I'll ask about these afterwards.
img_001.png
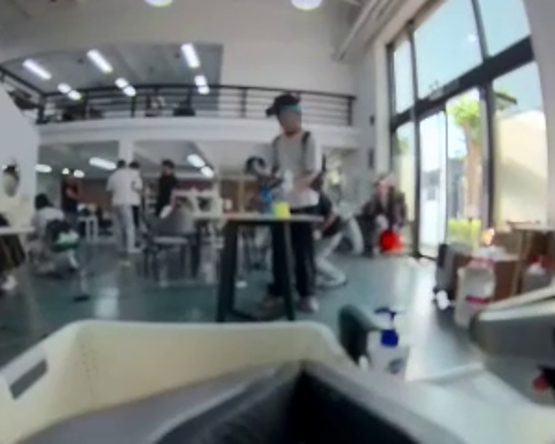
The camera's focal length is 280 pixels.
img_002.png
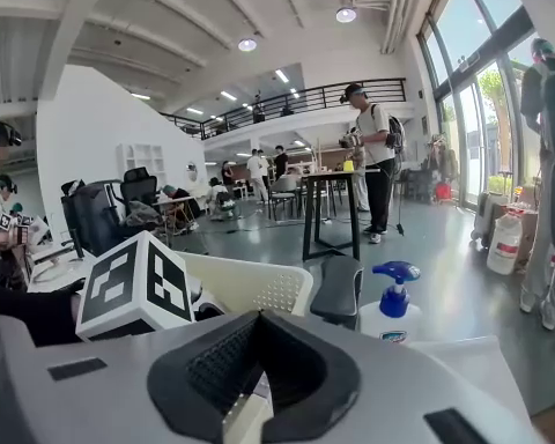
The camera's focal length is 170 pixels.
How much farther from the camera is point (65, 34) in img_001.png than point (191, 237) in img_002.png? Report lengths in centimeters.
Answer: 234
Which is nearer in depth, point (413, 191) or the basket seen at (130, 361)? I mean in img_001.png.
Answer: basket seen at (130, 361)
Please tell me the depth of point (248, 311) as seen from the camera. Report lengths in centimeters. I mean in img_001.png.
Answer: 197
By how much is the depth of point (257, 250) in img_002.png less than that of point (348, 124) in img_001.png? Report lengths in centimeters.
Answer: 434
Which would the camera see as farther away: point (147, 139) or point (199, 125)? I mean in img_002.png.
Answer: point (199, 125)
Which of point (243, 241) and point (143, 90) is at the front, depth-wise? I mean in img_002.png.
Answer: point (243, 241)
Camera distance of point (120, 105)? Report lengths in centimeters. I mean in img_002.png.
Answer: 225
